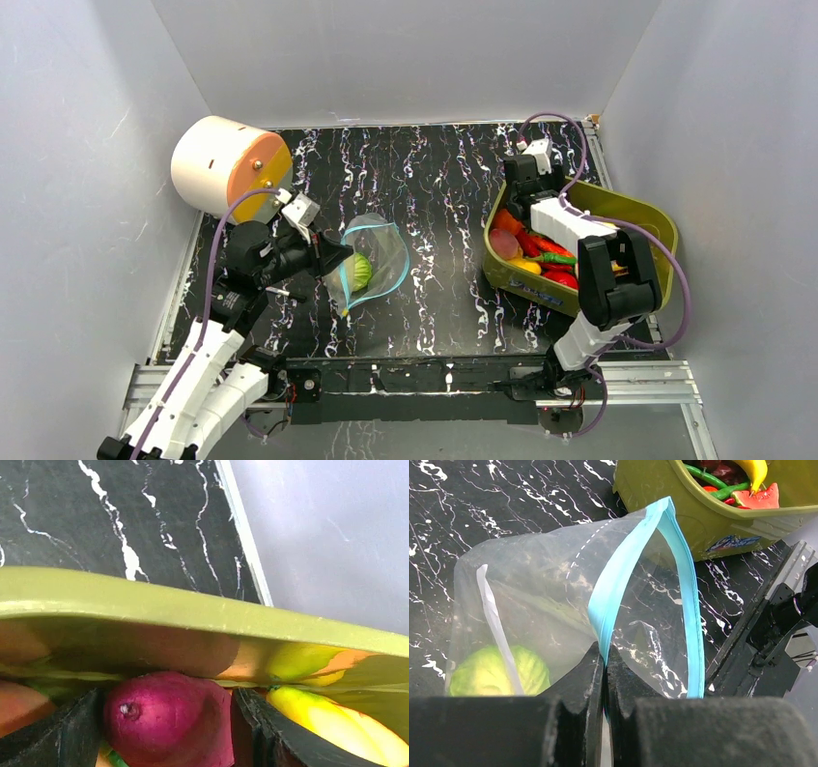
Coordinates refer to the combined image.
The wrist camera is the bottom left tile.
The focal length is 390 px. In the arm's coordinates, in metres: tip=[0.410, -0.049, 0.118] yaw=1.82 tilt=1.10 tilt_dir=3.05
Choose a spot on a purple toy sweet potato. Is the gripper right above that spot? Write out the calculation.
Purple toy sweet potato: at (169, 701)
Where the gripper would land: (165, 696)
Gap right in the image ≈ -0.007 m
Gap up in the image ≈ -0.002 m
Image right, in the arm's axes = (cos(yaw), sin(yaw)) = (cos(1.82), sin(1.82)) = (-0.247, 0.969)
Image up, in the arm's axes = (-sin(yaw), cos(yaw)) = (-0.969, -0.247)
Move = gap right * image right + gap up * image up = -0.007 * (-0.247, 0.969) + (-0.002) * (-0.969, -0.247) = (0.004, -0.006) m
New position = tip + move = (0.410, -0.049) + (0.004, -0.006) = (0.414, -0.055) m
Distance to move = sqrt(0.004^2 + (-0.006)^2) = 0.007 m
Lined up (within 0.02 m)? 0.007 < 0.02, so yes
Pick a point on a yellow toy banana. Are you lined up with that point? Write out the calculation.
Yellow toy banana: at (335, 722)
Where the gripper would land: (165, 696)
Gap right in the image ≈ 0.115 m
Gap up in the image ≈ -0.016 m
Image right, in the arm's axes = (cos(yaw), sin(yaw)) = (cos(1.82), sin(1.82)) = (-0.247, 0.969)
Image up, in the arm's axes = (-sin(yaw), cos(yaw)) = (-0.969, -0.247)
Move = gap right * image right + gap up * image up = 0.115 * (-0.247, 0.969) + (-0.016) * (-0.969, -0.247) = (-0.013, 0.115) m
New position = tip + move = (0.410, -0.049) + (-0.013, 0.115) = (0.397, 0.066) m
Distance to move = sqrt((-0.013)^2 + 0.115^2) = 0.116 m
Lined up (within 0.02 m)? 0.116 >= 0.02, so no
